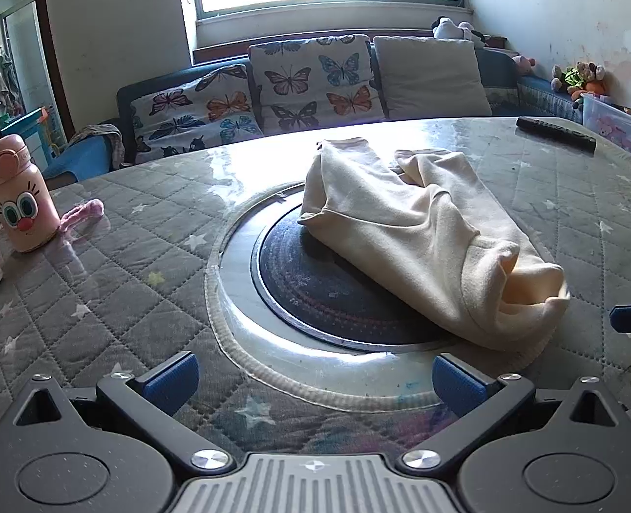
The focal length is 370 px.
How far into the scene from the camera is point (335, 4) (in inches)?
84.40

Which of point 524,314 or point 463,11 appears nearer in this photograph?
point 524,314

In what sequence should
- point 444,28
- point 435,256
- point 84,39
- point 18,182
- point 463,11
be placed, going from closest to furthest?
point 435,256
point 18,182
point 84,39
point 444,28
point 463,11

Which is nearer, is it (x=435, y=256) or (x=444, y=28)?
(x=435, y=256)

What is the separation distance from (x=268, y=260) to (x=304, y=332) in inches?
3.75

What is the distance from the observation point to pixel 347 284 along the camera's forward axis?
11.14 inches

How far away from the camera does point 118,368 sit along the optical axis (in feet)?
0.737

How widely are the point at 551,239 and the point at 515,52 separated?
245.1 cm

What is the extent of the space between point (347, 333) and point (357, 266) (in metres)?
0.068

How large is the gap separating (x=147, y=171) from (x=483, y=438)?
0.589 meters

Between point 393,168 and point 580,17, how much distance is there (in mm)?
2047

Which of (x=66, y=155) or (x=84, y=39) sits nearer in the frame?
(x=66, y=155)

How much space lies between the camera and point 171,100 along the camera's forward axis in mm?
1572

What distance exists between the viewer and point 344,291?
0.277m

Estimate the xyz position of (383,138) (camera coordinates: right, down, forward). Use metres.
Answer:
(0.106, -0.187, 0.546)

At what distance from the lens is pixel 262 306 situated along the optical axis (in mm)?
272

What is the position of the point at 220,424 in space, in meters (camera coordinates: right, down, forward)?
(-0.056, 0.097, 0.191)

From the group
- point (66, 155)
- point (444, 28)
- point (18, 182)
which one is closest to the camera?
point (18, 182)

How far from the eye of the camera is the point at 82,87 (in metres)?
1.600

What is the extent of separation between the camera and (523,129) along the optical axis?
580 millimetres

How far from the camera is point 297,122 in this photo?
1685 millimetres

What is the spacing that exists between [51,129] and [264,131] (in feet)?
9.578

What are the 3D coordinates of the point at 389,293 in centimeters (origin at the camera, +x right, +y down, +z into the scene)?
(5.5, 2.7, 26.9)
